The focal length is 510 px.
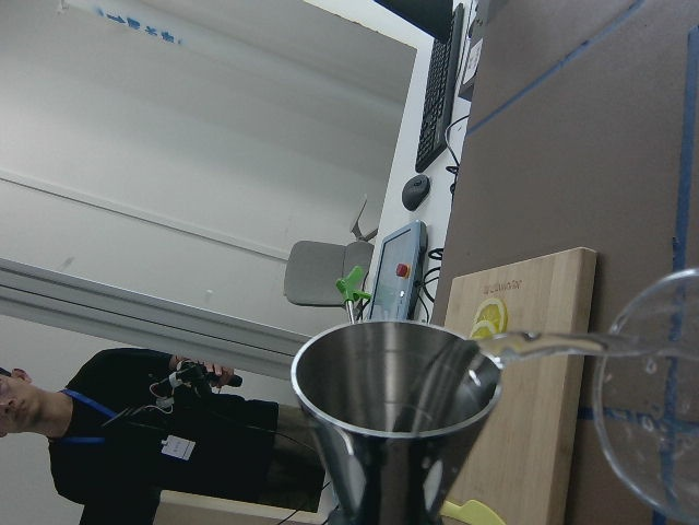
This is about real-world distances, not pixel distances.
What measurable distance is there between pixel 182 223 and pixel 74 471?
130.0 cm

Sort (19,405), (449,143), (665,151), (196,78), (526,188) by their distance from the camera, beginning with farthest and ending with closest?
(196,78) → (19,405) → (449,143) → (526,188) → (665,151)

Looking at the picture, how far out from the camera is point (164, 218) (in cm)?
249.3

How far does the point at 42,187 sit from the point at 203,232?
2.469 feet

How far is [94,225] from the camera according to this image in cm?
240.8

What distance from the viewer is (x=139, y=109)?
8.355ft

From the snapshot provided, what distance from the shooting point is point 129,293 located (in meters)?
0.602

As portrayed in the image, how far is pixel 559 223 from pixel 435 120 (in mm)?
770

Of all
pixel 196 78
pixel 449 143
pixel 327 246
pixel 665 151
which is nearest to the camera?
pixel 665 151

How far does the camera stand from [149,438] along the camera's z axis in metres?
1.549

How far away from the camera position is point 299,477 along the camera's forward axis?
1.595 metres

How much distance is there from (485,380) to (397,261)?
99.6 cm

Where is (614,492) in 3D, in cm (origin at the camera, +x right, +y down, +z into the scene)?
(19.3, 16.6, 36.9)

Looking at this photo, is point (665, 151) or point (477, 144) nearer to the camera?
point (665, 151)

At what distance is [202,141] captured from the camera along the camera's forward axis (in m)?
2.613

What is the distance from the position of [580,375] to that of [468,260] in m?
0.274

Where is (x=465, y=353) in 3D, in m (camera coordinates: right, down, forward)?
(0.041, 0.031, 0.180)

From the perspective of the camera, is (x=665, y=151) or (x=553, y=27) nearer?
(x=665, y=151)

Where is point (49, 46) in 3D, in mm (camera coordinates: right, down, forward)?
(-1470, -1071, 2473)

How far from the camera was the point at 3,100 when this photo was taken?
2.386 m

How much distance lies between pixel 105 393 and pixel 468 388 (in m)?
1.683

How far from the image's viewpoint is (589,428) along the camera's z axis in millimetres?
407
